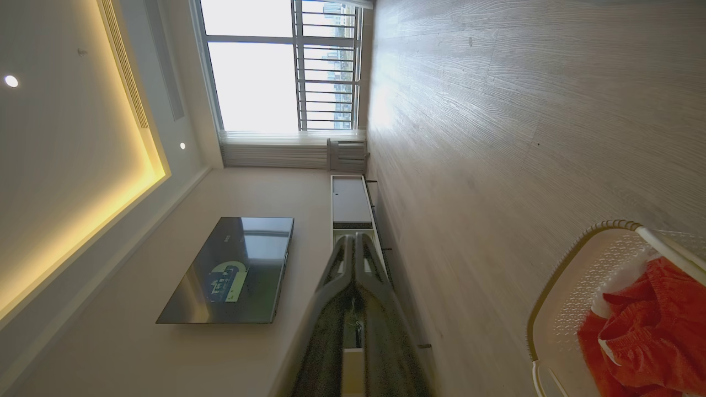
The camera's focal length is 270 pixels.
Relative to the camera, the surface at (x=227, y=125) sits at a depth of three hundred eighty-four centimetres.
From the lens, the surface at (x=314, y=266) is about two hundred twenty-four centimetres away.
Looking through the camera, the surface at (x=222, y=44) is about three hundred thirty-six centimetres away.
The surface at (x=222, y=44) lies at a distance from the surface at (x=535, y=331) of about four hundred nine centimetres.
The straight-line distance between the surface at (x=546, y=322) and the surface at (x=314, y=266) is one hundred ninety-five centimetres.
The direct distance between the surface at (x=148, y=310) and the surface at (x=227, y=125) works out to two hundred sixty-seven centimetres.
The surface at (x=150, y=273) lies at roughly two hundred twenty-three centimetres from the camera.
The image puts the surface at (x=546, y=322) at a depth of forty-three centimetres.
